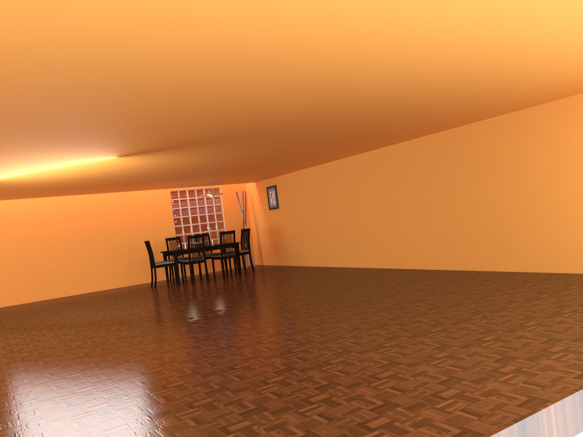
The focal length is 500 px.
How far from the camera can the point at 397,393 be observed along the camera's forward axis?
7.64 ft

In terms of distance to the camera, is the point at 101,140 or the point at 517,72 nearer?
the point at 517,72

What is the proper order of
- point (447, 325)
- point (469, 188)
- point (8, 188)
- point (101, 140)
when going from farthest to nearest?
point (8, 188), point (469, 188), point (101, 140), point (447, 325)

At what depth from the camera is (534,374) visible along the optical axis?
7.74 feet

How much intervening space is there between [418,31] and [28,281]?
8094 mm

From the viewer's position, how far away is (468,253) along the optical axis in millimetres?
6027

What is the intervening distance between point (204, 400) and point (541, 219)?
412cm

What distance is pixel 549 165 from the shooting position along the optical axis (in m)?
5.08

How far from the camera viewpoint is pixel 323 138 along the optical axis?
18.4 ft

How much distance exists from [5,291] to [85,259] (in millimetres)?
1328

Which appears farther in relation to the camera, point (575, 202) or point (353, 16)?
point (575, 202)

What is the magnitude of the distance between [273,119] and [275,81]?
3.77ft

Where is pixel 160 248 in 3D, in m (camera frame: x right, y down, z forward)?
(-2.53, 0.59, 9.72)

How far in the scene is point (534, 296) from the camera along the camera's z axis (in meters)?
4.13

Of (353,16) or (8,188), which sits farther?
(8,188)

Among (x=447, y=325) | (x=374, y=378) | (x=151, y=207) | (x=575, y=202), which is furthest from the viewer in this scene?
(x=151, y=207)

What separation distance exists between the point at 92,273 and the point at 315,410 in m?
7.73

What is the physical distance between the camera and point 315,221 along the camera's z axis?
8701 mm

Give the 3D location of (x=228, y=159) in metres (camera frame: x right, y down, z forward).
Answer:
(-0.79, -0.75, 6.36)

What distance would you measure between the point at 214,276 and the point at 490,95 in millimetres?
5888

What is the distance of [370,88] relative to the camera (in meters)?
3.58

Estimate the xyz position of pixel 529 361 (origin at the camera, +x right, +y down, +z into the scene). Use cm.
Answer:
(120, 72, 255)

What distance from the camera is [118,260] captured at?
9.29 meters
